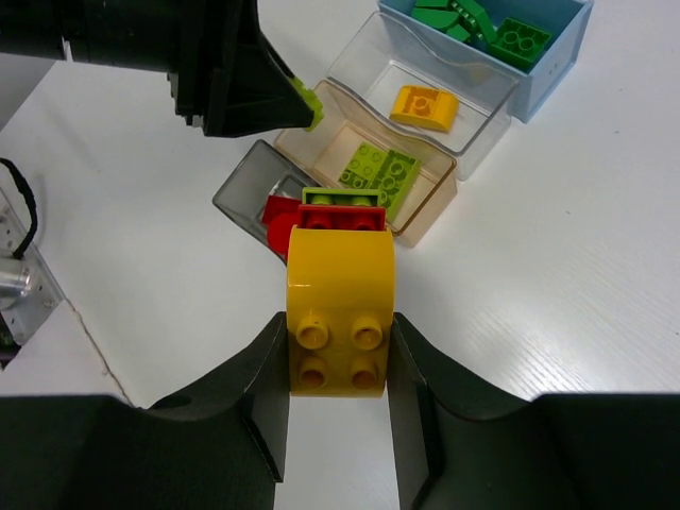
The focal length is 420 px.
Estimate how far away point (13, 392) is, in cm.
52.9
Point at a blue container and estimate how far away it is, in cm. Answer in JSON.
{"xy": [563, 18], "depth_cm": 34.8}
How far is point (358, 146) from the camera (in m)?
0.443
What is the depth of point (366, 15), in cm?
47.5
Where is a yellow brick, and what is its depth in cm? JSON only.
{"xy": [341, 270], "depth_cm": 12.3}
